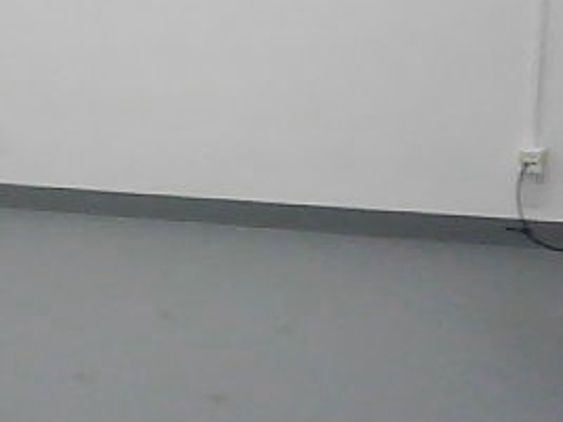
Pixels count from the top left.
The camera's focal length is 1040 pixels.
The depth at pixel (277, 174) is 3.7 m.
From where the picture was taken, pixel (526, 34) is about 3.3 m away.
Pixel (414, 53) has a depth from the camera of 3.5 m.
Between pixel (490, 361) and pixel (338, 140), the one that lies farther from the camera is pixel (338, 140).
Pixel (28, 87) sits 3.9 m from the camera.
Pixel (22, 325) sits 2.8 m from the camera.
